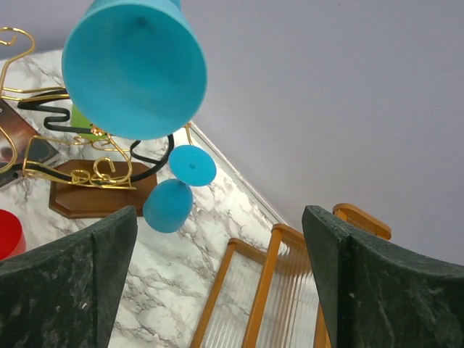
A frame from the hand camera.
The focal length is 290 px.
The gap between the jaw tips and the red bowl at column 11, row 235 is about 0.378 m.
